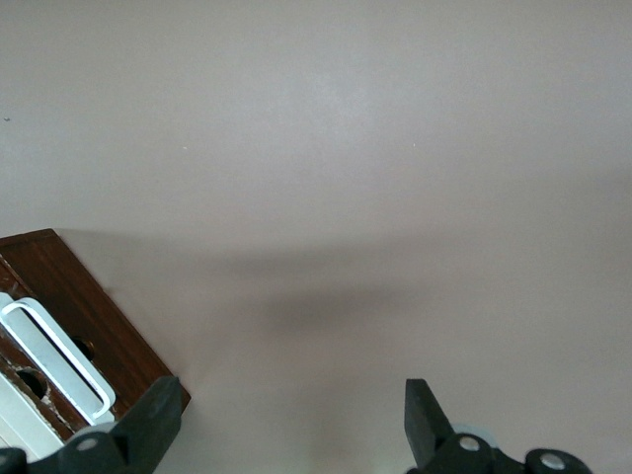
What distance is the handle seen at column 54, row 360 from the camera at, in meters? 0.442 meters or so.
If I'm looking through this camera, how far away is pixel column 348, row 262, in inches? It's about 23.3 inches away.
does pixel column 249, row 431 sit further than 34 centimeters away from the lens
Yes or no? Yes.
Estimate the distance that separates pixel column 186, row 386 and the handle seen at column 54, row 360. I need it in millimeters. It's about 247 millimeters.
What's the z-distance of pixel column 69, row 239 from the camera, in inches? That's 23.4 inches.
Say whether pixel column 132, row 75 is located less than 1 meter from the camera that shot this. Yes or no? Yes.
